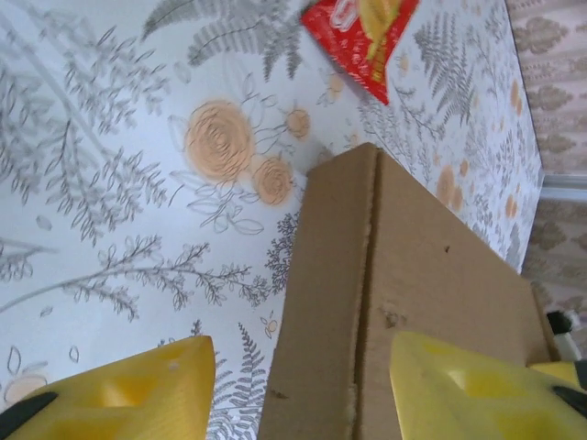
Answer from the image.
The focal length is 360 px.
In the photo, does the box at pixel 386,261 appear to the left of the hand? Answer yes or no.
No.
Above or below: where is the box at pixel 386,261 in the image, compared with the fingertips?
Above.
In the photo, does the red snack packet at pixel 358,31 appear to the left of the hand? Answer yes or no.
No.
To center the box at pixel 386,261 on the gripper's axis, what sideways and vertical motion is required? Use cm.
Right: 4.2 centimeters; down: 2.2 centimeters.
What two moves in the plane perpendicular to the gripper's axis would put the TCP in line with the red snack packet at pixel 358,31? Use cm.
Right: 3.6 centimeters; up: 8.1 centimeters.
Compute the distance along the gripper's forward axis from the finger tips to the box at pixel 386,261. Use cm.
7.9 centimeters.
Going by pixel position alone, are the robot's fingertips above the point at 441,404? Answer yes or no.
Yes.
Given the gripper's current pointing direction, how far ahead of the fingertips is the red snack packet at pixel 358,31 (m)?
0.182 meters.
